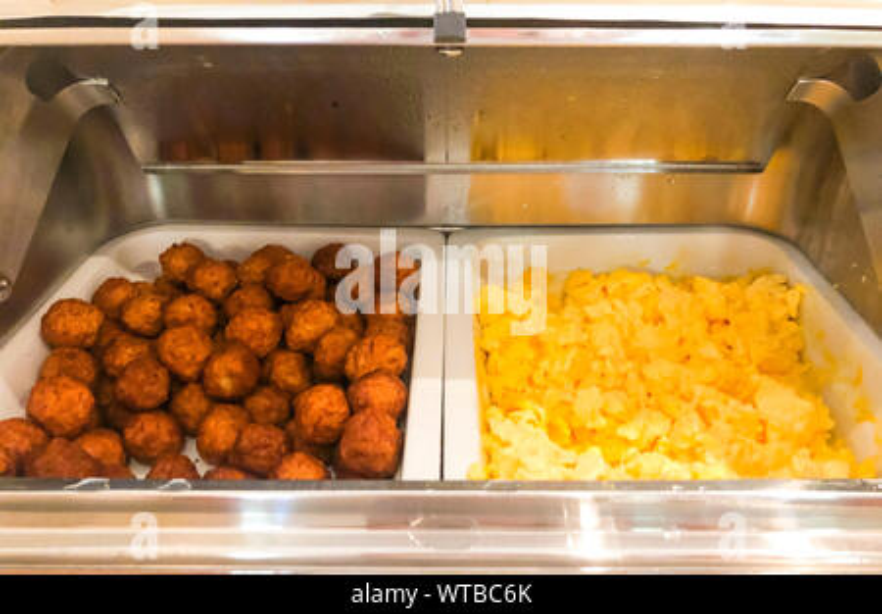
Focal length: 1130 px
Say the depth of the brown meatball at (63, 461). [cm] Roughly is fine. Leave out the unit.
62
Please report the distance between the lens and the scrambled egg at (651, 381). [cm] Roughly is fine. Leave out the unit.
71
How far does the brown meatball at (63, 461) sit from the scrambled egg at (651, 381)? [cm] Roughly is fine. Leave out the unit.
35
